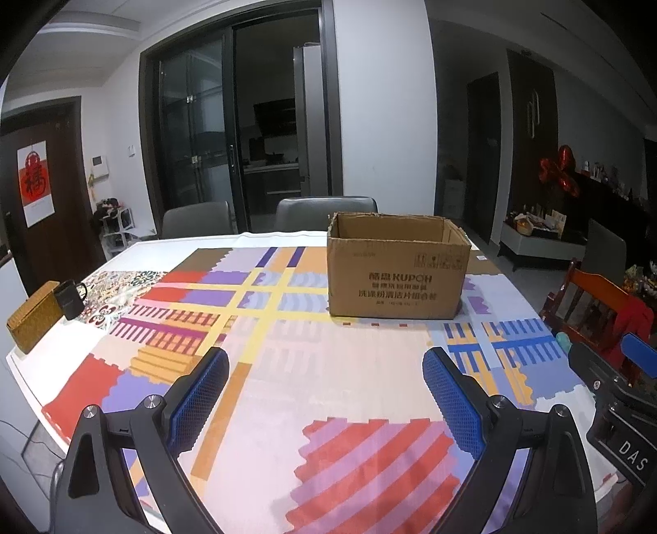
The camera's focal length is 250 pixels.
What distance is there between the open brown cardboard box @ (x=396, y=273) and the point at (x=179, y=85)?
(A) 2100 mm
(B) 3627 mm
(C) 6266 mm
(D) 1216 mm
(A)

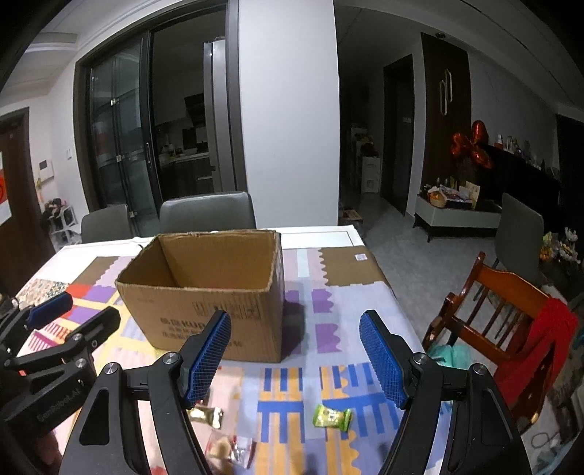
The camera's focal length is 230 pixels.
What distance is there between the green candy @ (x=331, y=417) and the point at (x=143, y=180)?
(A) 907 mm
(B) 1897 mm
(B)

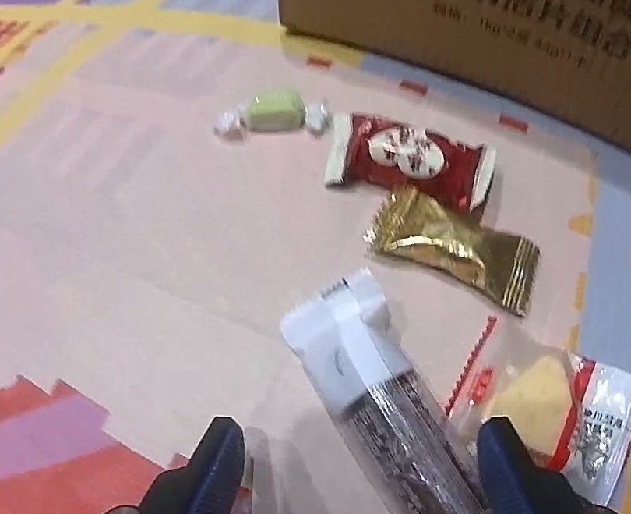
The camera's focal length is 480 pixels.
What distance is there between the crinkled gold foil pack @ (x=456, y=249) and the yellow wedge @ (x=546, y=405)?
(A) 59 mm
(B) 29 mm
(A)

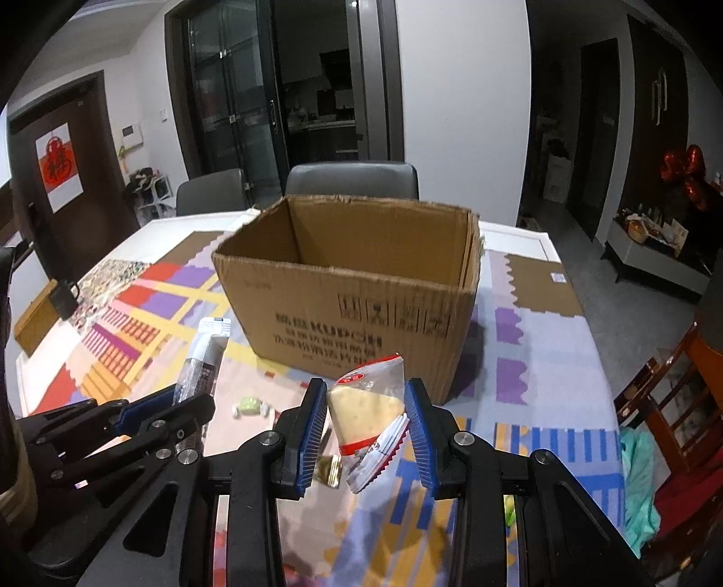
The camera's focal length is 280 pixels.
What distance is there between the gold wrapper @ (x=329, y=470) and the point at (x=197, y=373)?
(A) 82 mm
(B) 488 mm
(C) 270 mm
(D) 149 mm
(D)

